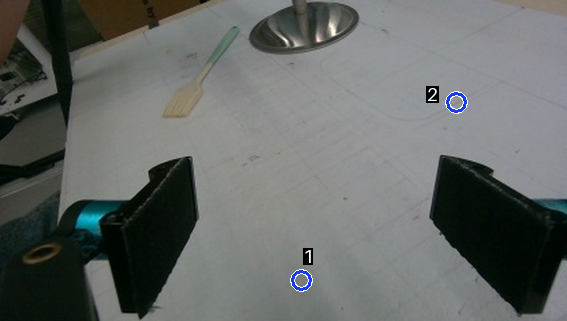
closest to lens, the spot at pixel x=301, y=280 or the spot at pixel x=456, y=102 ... The spot at pixel x=301, y=280.
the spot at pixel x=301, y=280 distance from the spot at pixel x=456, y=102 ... 189 millimetres.
